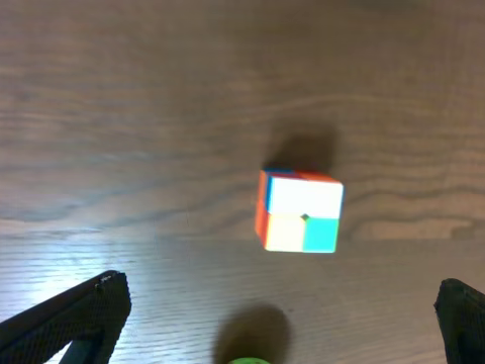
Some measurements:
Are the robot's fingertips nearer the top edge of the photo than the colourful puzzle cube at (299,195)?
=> No.
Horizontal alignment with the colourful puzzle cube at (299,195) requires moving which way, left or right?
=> Measured against the claw, the colourful puzzle cube at (299,195) lies right.
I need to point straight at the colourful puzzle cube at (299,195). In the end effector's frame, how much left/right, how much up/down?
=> The sideways and vertical offset from the gripper's axis to the colourful puzzle cube at (299,195) is 12 millimeters right and 28 millimeters down.
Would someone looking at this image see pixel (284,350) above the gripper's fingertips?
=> No.
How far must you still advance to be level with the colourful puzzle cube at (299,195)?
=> The along-axis distance from the fingertips to the colourful puzzle cube at (299,195) works out to 122 millimeters.
